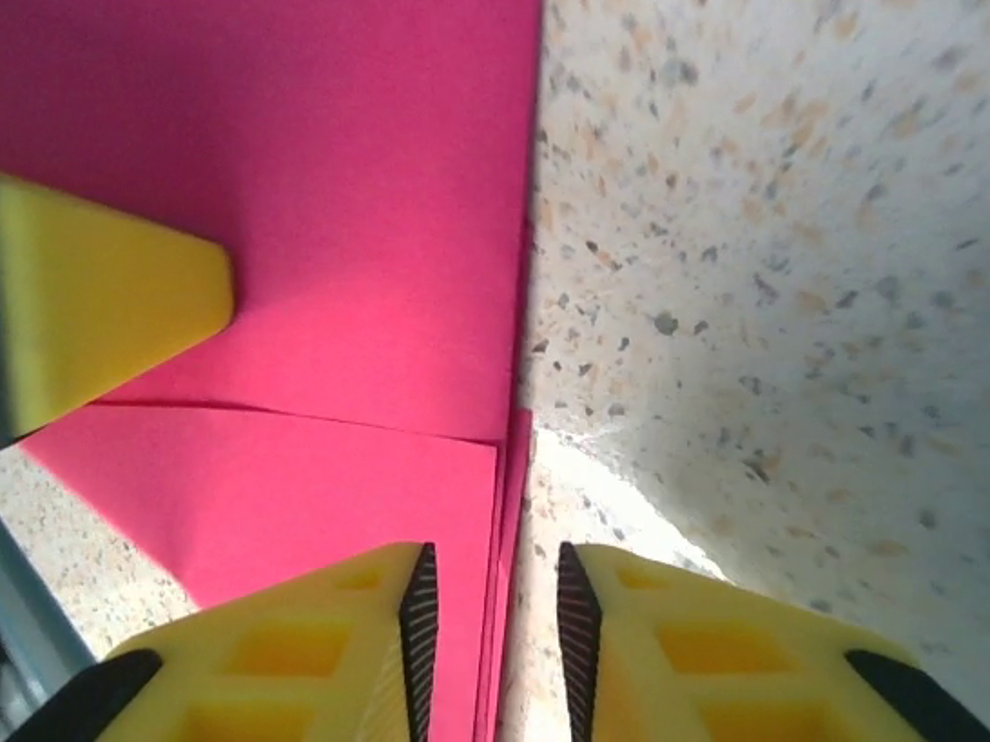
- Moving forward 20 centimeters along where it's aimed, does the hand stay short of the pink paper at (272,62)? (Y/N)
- N.
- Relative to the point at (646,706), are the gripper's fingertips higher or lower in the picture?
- Higher.
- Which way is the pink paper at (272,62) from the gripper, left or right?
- Left.
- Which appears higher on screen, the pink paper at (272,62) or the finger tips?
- The pink paper at (272,62).
